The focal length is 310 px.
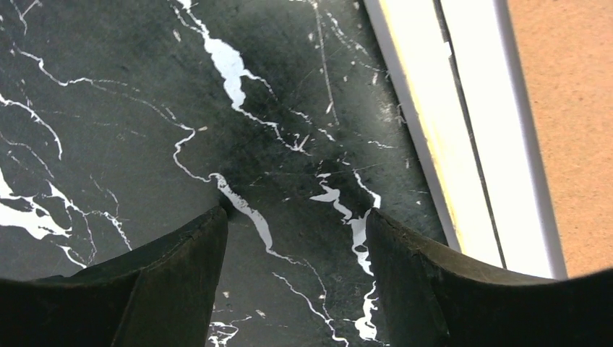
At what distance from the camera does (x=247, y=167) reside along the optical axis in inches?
5.52

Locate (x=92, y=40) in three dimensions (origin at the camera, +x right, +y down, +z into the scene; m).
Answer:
(-0.079, -0.052, 0.117)

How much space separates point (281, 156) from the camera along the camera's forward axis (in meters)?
0.138

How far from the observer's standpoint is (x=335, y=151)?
0.451 ft

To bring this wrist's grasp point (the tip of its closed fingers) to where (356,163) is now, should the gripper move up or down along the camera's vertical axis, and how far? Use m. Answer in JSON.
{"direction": "up", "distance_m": 0.024}

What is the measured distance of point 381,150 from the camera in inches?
5.42

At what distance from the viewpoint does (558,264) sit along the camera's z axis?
0.160 meters

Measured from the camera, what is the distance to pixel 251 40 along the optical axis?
118 millimetres

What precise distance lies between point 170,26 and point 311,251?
11.8 centimetres

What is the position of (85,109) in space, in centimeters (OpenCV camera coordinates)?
(-8.9, -2.8, 12.8)

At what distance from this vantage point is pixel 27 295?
4.3 cm

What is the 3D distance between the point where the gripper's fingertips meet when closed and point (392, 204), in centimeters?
4.7

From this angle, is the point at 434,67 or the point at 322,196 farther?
the point at 322,196

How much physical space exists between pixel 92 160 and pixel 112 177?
1.1 cm

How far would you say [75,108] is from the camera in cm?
12.8

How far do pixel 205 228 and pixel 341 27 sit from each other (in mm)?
90

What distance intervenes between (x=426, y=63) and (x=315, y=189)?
70mm

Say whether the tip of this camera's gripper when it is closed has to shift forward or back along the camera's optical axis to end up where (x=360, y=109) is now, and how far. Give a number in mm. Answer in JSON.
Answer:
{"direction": "back", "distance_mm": 20}

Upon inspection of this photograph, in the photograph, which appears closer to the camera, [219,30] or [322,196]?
[219,30]

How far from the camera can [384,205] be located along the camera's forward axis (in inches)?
5.89

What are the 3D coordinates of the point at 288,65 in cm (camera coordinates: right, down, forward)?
(-0.5, -4.4, 12.2)

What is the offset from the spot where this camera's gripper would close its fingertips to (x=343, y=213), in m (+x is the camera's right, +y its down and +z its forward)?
(0.023, 0.000, 0.002)

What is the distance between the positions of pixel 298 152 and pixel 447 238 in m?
0.089

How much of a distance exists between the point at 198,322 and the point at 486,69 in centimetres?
14.3

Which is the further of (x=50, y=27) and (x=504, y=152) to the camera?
(x=504, y=152)
